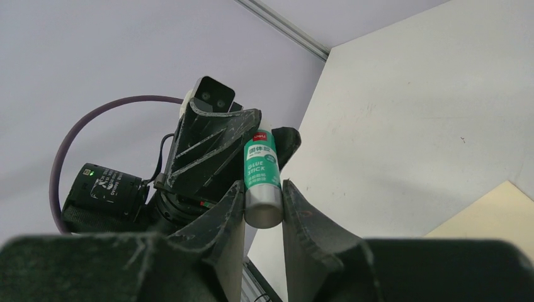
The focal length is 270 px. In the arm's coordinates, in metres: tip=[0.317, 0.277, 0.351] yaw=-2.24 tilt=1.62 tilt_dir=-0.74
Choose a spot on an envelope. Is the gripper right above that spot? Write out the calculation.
Envelope: pixel (497, 214)
Spot straight below the gripper: (265, 185)
Gap right in the picture ~ 0.017 m
Gap up in the picture ~ 0.090 m, after correcting for the viewing angle (in raw pixels, the point is below the landing spot)
Picture right, in the arm's axes = (cos(yaw), sin(yaw)) = (cos(-2.24), sin(-2.24)) = (-0.620, -0.784)
Picture up, in the arm's axes = (-sin(yaw), cos(yaw)) = (0.784, -0.620)
Move = gap right * picture right + gap up * picture up = 0.017 * (-0.620, -0.784) + 0.090 * (0.784, -0.620) = (0.060, -0.069) m
New position = tip + move = (0.317, 0.277) + (0.060, -0.069) = (0.377, 0.208) m
Distance to move = sqrt(0.060**2 + (-0.069)**2) = 0.091 m
Lined up (within 0.02 m)? 0.091 >= 0.02, so no
